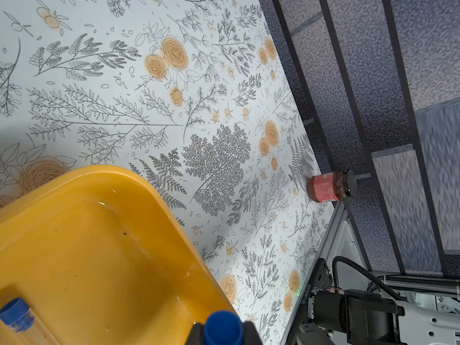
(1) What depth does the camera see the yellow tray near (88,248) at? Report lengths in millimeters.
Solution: Around 212 millimetres
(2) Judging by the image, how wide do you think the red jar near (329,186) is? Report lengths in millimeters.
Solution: Around 54 millimetres
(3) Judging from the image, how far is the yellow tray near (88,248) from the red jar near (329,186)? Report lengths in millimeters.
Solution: Around 439 millimetres
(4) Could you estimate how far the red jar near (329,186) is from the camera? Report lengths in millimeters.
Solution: Around 481 millimetres
